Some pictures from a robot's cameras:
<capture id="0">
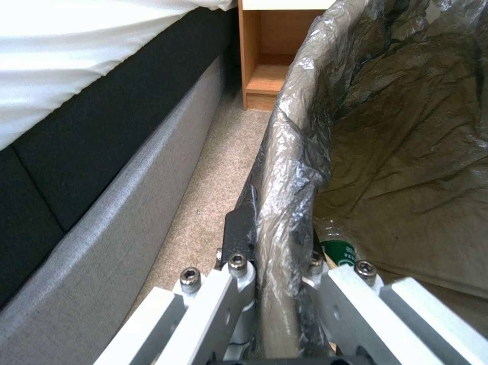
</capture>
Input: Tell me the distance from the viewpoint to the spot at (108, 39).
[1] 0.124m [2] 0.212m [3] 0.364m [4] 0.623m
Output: [3]
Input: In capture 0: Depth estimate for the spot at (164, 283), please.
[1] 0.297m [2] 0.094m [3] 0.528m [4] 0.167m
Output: [3]
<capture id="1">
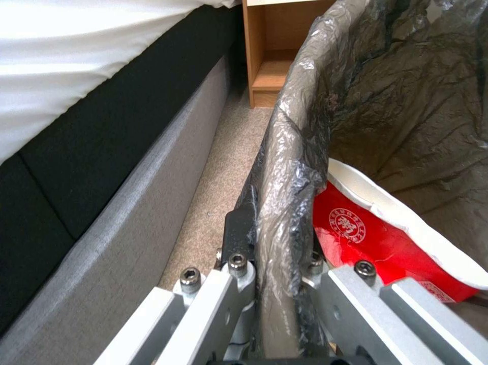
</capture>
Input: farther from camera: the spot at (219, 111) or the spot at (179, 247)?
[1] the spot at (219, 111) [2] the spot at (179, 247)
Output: [1]
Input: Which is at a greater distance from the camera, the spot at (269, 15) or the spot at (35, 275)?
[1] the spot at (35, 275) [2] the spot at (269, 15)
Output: [2]
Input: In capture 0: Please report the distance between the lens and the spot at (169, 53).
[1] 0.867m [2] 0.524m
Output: [2]
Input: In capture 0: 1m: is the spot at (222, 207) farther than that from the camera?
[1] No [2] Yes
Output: [1]
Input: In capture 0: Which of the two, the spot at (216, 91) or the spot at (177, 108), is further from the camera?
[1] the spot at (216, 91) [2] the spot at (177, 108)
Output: [1]
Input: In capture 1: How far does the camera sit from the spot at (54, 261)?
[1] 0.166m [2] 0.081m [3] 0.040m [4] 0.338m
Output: [4]
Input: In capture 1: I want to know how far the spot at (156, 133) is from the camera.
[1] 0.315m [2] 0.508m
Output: [2]
